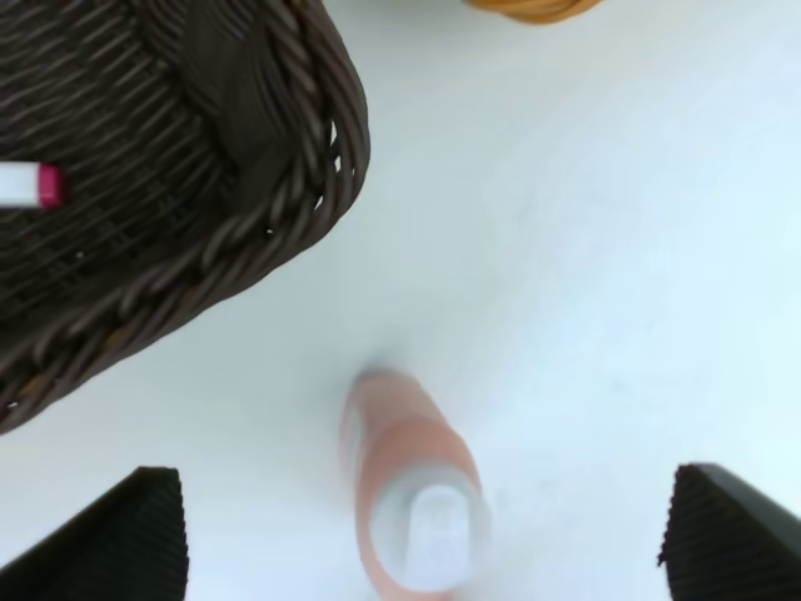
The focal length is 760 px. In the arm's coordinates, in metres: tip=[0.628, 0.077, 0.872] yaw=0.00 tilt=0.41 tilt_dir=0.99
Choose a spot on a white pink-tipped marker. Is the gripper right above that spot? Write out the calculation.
White pink-tipped marker: at (31, 184)
Spot straight below the gripper: (318, 363)
Gap right in the image ≈ -0.089 m
Gap up in the image ≈ 0.061 m
Image right, in the arm's axes = (cos(yaw), sin(yaw)) = (cos(0.00), sin(0.00)) = (1.000, 0.000)
Image up, in the arm's axes = (-sin(yaw), cos(yaw)) = (0.000, 1.000)
Move = gap right * image right + gap up * image up = -0.089 * (1.000, 0.000) + 0.061 * (0.000, 1.000) = (-0.089, 0.061) m
Goal = tip + move = (0.628, 0.077) + (-0.089, 0.061) = (0.539, 0.138) m
Distance to move = sqrt((-0.089)^2 + 0.061^2) = 0.108 m
Lined up (within 0.02 m)? 0.108 >= 0.02, so no
